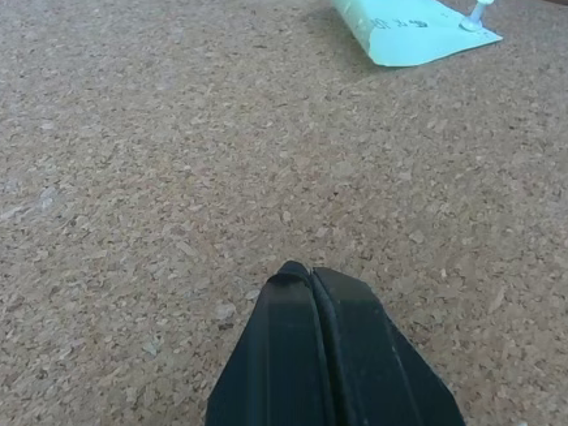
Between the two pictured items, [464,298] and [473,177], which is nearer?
[464,298]

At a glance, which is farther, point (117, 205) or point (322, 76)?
point (322, 76)

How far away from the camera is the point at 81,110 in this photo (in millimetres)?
155

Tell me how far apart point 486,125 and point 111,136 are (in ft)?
0.359

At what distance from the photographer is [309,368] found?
69 mm

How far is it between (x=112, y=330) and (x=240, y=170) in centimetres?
5.5

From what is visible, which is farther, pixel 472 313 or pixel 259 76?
pixel 259 76

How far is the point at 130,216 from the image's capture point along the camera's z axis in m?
0.123

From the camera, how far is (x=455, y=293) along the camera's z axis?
0.361 feet

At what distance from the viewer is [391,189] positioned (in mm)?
133

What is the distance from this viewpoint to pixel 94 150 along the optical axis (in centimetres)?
14.1

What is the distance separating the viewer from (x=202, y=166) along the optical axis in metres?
0.138

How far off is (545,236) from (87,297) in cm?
10.5

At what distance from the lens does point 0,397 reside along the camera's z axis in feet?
0.294

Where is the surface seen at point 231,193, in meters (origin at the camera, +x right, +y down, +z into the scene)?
(-0.013, -0.005, 0.130)

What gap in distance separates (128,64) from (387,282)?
118 millimetres

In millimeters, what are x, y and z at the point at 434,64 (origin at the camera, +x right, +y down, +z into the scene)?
(51, -51, 179)

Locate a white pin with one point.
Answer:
(480, 9)
